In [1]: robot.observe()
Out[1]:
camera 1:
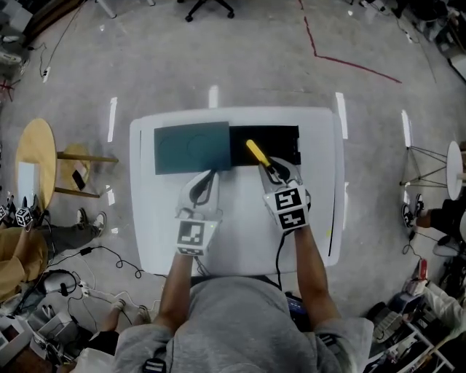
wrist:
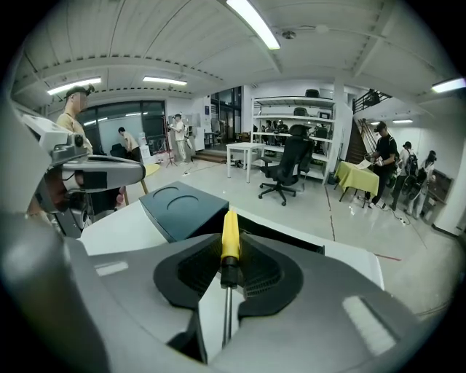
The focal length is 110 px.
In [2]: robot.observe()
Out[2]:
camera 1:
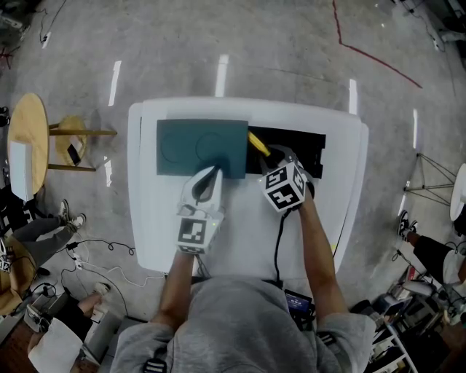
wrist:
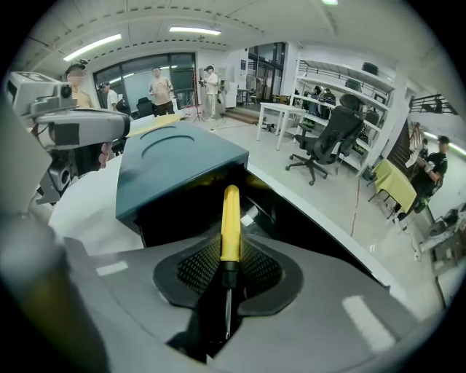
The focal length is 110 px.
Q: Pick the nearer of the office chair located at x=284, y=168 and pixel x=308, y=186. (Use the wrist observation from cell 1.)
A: In the depth comparison of the office chair located at x=284, y=168 and pixel x=308, y=186, the closer one is the office chair located at x=284, y=168.
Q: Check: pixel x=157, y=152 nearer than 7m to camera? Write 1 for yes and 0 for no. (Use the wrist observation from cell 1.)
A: 1
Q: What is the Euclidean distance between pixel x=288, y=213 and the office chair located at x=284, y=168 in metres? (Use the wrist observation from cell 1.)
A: The distance separating pixel x=288, y=213 and the office chair located at x=284, y=168 is roughly 0.64m.
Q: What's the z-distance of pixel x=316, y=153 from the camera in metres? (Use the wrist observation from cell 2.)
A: Looking through the camera, pixel x=316, y=153 is about 1.08m away.
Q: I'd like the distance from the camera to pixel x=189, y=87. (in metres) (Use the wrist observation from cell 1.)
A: From where the picture was taken, pixel x=189, y=87 is about 3.49m away.
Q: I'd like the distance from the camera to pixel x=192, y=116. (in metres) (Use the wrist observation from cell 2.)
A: The image puts pixel x=192, y=116 at a depth of 3.93m.
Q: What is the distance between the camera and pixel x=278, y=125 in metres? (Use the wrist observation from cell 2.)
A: The distance from the camera to pixel x=278, y=125 comes out to 2.41m.
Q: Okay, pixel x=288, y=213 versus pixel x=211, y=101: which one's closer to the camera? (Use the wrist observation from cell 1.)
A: When pixel x=288, y=213 and pixel x=211, y=101 are compared by distance to the camera, the closer is pixel x=288, y=213.
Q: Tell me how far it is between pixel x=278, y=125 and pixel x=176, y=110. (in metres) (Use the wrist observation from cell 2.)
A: The distance from pixel x=278, y=125 to pixel x=176, y=110 is 3.67m.
